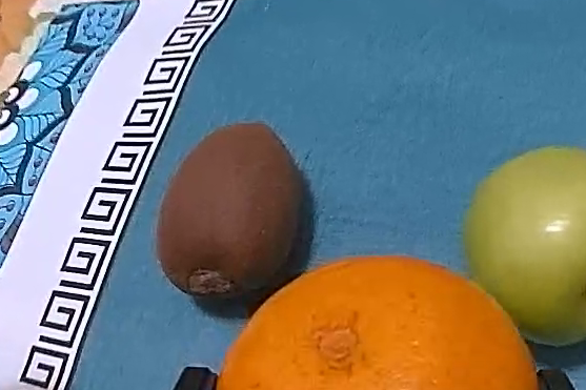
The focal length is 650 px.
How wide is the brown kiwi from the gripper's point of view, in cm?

4.8 cm

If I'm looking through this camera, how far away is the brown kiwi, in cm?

20.0 cm

